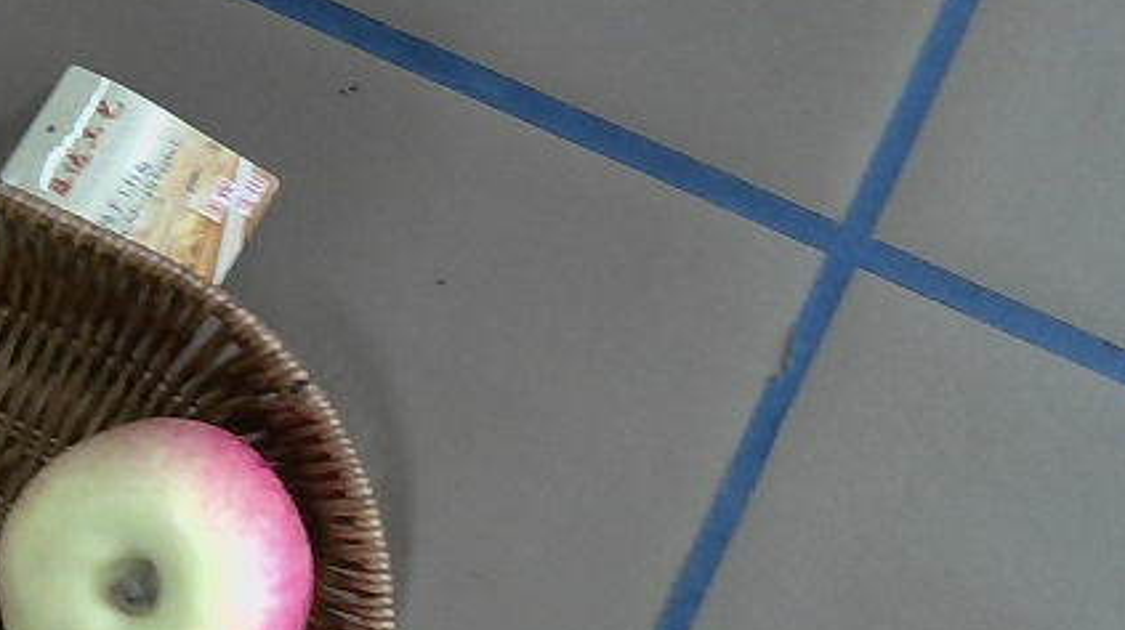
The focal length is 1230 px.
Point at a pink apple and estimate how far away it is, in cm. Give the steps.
Location: (152, 559)
Opposite edges: (7, 628), (305, 529)
Apparent size = sqrt((305 - 7)**2 + (628 - 529)**2) = 314 px
Actual size ~ 7.7 cm
Depth = focal length * actual size / apparent size = 1230 * 7.7 / 314 = 30.2 cm
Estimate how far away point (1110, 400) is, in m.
0.380
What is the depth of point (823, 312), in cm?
37.8
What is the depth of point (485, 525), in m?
0.379
